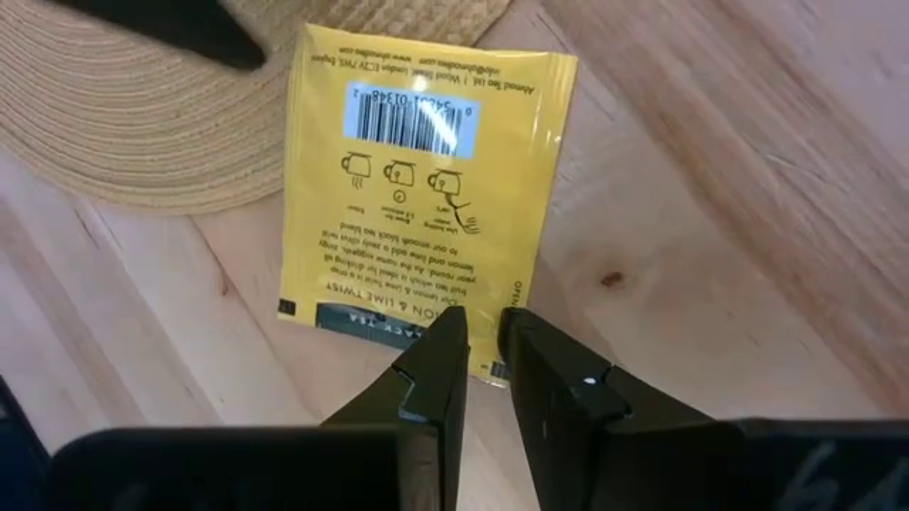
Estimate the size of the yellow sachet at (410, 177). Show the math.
Real size ≈ 6.5 cm
Edge pixels: (376, 340), (439, 44)
Size in pixels = √((439 − 376)² + (340 − 44)²) = 303 px
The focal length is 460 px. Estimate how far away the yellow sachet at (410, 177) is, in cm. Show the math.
Distance = focal length × real size / size in pixels = 460 × 6.5 / 303 = 9.9 cm
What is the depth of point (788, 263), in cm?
7.6
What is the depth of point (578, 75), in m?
0.080
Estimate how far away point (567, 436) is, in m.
0.072
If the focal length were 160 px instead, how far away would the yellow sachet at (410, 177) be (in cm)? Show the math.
Distance = focal length × real size / size in pixels = 160 × 6.5 / 303 = 3.4 cm
